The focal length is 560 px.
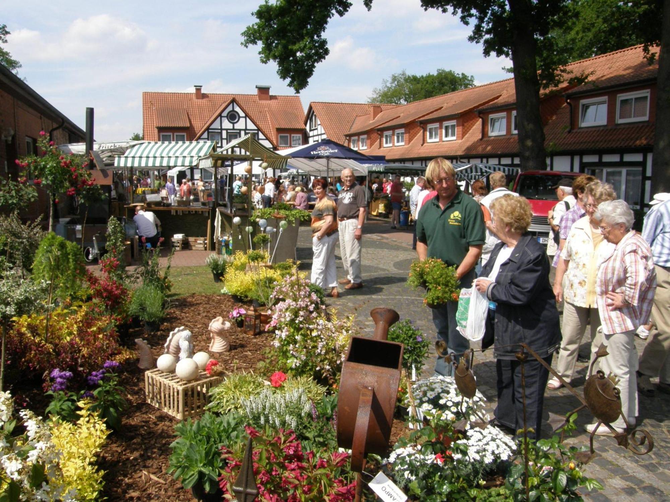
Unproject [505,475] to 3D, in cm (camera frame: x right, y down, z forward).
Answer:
(96, 126, 314)

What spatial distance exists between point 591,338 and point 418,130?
33223 mm

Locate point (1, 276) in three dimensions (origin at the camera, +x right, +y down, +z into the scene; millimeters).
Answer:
(-3704, 284, 6215)

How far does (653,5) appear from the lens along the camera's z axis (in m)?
16.0

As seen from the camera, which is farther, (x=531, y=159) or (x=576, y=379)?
(x=531, y=159)

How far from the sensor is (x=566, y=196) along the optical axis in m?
7.96

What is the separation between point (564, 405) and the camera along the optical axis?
4.87 meters

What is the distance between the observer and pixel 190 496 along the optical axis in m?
3.30

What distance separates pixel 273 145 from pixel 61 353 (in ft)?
170

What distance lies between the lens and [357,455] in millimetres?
2352

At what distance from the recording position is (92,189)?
11.0 m

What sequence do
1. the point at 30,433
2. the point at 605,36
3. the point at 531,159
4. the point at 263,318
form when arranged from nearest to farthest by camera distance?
the point at 30,433 < the point at 263,318 < the point at 531,159 < the point at 605,36

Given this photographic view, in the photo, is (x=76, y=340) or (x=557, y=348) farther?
(x=76, y=340)

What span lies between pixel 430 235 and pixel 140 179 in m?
38.6

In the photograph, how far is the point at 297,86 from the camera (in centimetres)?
1878

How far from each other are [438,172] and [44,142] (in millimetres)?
8639

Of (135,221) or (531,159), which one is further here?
(531,159)

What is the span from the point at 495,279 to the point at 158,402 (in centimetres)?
277

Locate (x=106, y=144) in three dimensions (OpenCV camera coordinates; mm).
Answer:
(-7318, -3431, 17953)

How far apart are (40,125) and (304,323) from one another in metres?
18.0

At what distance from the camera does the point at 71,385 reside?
4340 millimetres

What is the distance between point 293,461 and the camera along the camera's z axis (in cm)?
304

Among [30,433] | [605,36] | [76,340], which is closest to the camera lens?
[30,433]
